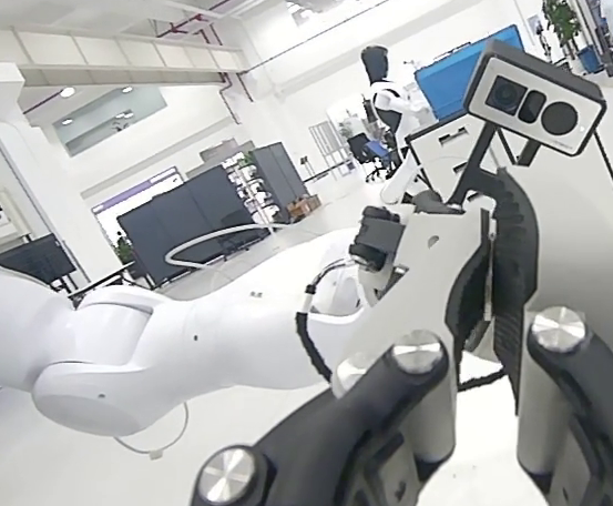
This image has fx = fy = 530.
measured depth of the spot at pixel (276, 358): 0.5 metres
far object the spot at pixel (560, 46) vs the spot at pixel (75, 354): The spot at pixel (560, 46)
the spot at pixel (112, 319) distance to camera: 0.5 metres
